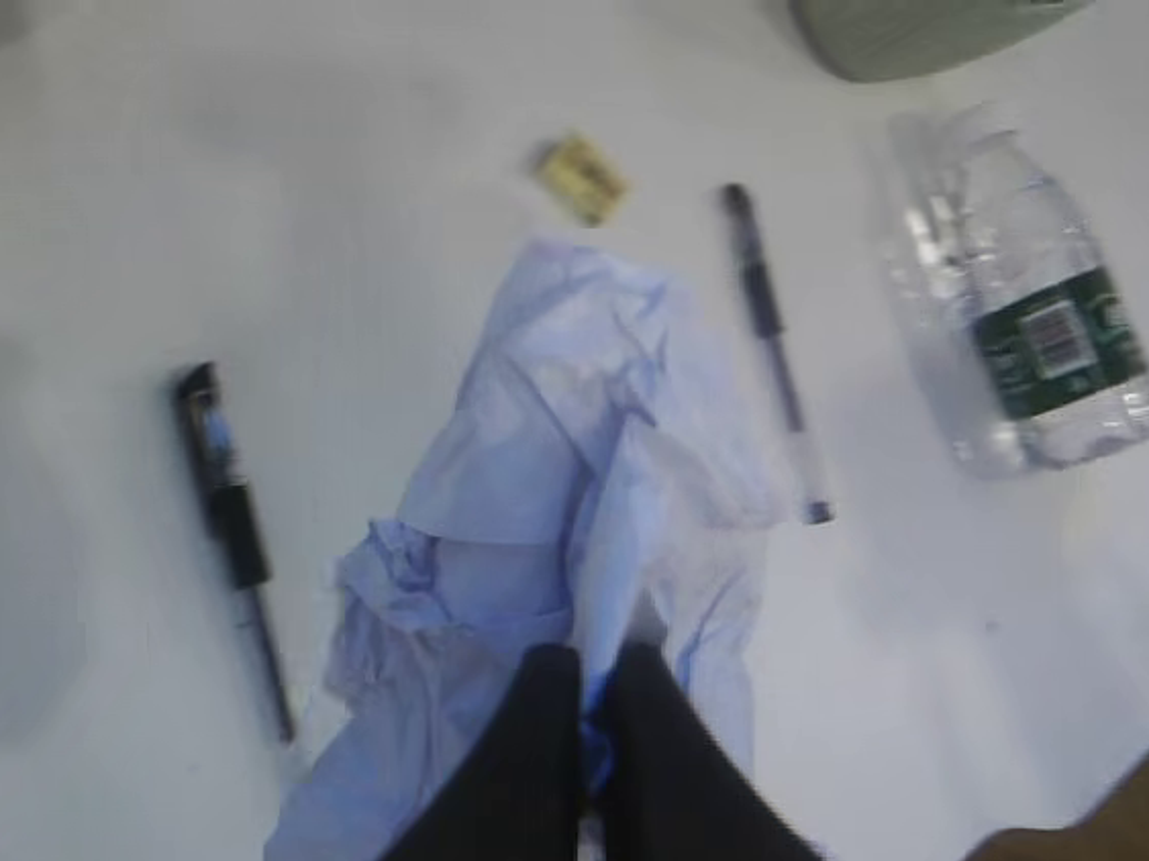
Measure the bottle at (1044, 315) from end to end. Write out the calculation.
True size ≈ 17.2 cm
Endpoints: (958, 117), (1104, 454)
Size in the image = √((1104 − 958)² + (454 − 117)²) = 367 px
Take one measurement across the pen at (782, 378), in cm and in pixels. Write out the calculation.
True size ≈ 15.2 cm
Endpoints: (732, 183), (820, 523)
Size in the image = √((820 − 732)² + (523 − 183)²) = 351 px
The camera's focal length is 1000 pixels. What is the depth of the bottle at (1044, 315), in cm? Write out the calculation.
Distance from the camera = focal length × true size ÷ size in the image = 1000 × 17.2 ÷ 367 = 46.9 cm
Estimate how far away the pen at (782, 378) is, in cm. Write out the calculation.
Distance from the camera = focal length × true size ÷ size in the image = 1000 × 15.2 ÷ 351 = 43.3 cm
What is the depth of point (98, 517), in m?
0.29
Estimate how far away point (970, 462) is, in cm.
47.7
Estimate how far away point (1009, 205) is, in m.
0.48
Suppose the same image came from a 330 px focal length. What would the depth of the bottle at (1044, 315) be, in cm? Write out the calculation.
Distance from the camera = focal length × true size ÷ size in the image = 330 × 17.2 ÷ 367 = 15.5 cm
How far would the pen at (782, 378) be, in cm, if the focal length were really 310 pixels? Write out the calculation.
Distance from the camera = focal length × true size ÷ size in the image = 310 × 15.2 ÷ 351 = 13.4 cm
